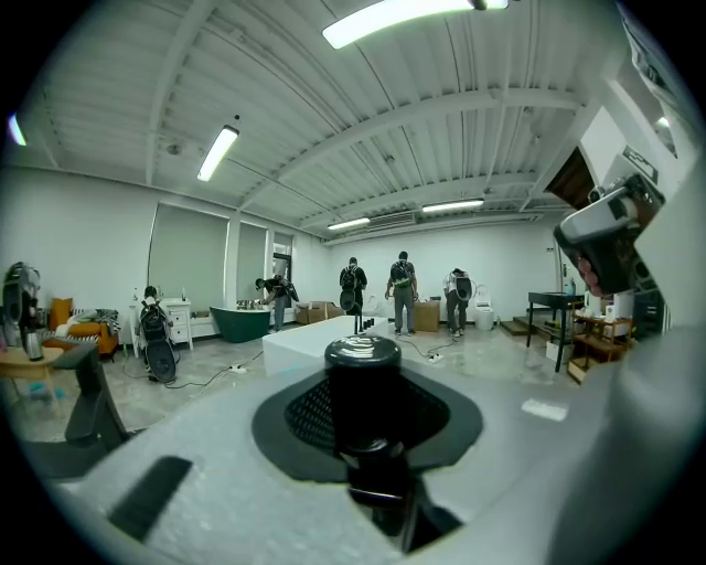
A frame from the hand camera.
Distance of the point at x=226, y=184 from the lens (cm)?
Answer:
The point at x=226, y=184 sits about 241.6 cm away.
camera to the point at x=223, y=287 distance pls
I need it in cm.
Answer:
Its depth is about 305.5 cm.
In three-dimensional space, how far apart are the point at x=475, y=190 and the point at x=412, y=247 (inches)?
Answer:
They're about 85.6 in apart.
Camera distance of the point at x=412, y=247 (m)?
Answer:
Roughly 4.480 m.
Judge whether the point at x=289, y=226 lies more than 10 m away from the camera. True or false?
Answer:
false
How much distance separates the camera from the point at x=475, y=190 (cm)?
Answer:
It's about 272.0 cm away.
